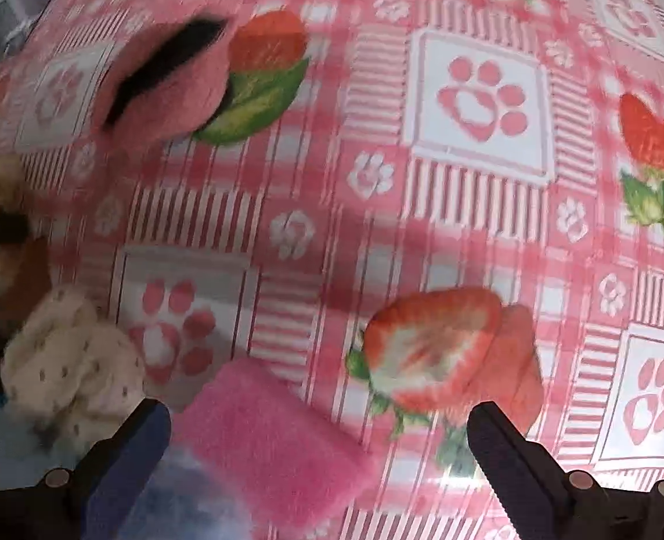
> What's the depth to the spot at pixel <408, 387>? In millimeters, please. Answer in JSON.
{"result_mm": 132}
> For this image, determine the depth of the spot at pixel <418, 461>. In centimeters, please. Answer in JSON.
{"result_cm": 12.9}
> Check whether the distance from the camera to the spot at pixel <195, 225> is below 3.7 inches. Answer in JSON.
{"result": false}
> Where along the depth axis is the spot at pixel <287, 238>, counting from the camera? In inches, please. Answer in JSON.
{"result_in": 5.5}
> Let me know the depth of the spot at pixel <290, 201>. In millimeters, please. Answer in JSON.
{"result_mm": 141}
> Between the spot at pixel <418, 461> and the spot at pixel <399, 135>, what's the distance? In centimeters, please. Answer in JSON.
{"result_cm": 13.5}
